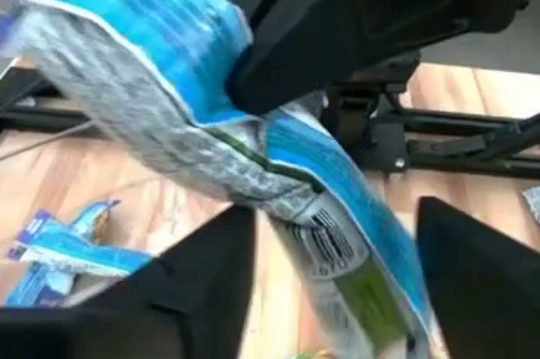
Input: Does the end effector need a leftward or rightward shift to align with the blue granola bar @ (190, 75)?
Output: Pretty sure it's left.
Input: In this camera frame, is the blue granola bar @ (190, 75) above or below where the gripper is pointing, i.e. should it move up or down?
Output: It's up.
